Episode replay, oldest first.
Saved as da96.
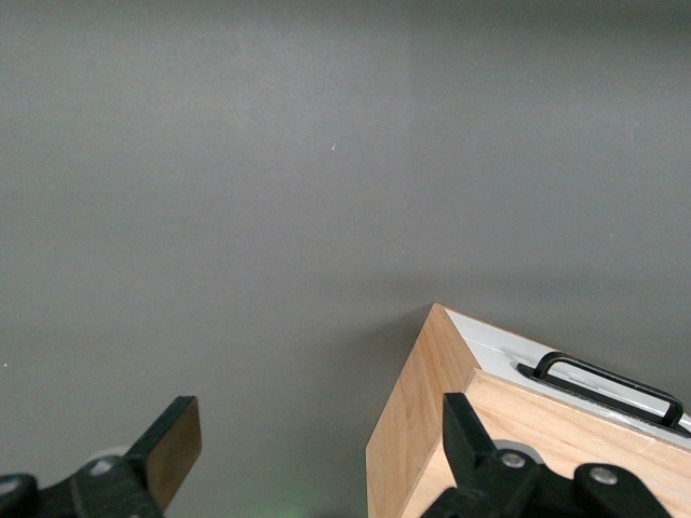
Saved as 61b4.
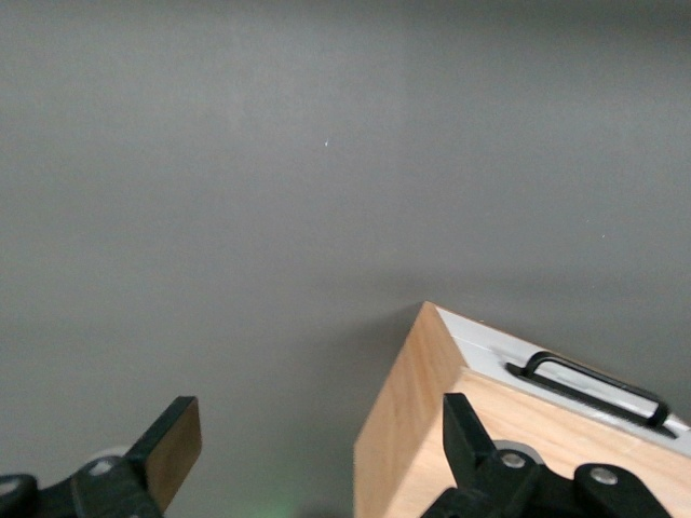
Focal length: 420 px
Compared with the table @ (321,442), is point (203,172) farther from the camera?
No.

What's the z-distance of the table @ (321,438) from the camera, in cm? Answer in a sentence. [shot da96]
Looking through the camera, the table @ (321,438) is about 64.6 centimeters away.

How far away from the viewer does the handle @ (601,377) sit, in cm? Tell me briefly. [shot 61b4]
The camera is separated from the handle @ (601,377) by 45.2 centimeters.

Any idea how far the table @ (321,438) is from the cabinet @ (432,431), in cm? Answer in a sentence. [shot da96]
Between the table @ (321,438) and the cabinet @ (432,431), the distance is 27.1 centimeters.

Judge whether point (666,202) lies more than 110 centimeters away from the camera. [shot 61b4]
No.

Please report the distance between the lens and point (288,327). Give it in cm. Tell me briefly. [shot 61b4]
Measured from the camera, point (288,327) is 60.6 centimeters away.

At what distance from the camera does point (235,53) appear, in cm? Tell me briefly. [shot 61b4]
By my estimate, point (235,53) is 52.3 centimeters from the camera.

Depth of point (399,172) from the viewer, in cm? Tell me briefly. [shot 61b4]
The camera's distance to point (399,172) comes out to 55.4 centimeters.

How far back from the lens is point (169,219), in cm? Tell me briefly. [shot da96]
The distance from the camera to point (169,219) is 57.4 centimeters.

